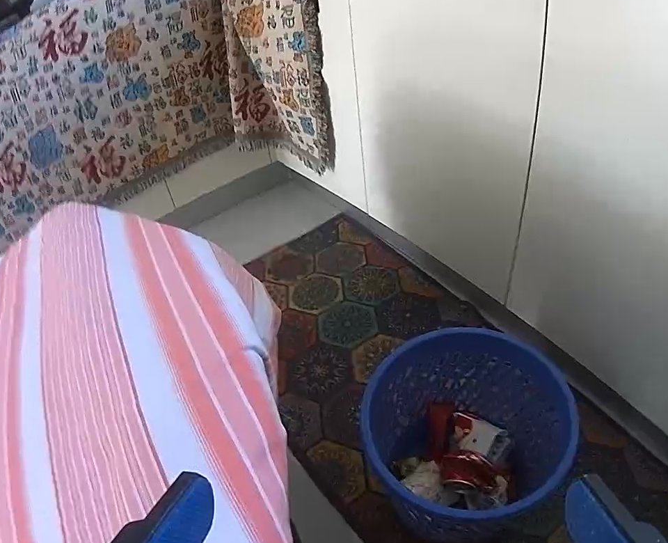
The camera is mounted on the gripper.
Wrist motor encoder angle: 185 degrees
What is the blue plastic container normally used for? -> It is normally used for collecting rubbish.
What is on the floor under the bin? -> A rug with a hexagon pattern
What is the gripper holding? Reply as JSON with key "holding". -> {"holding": null}
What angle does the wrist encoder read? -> The wrist encoder reads 185 degrees.
Give the depth of the blue basket @ (396, 382) relative to the camera. Use mm. A rough figure will do. Format: JSON -> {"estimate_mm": 525}
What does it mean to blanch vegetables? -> Boil briefly, then chill in ice water
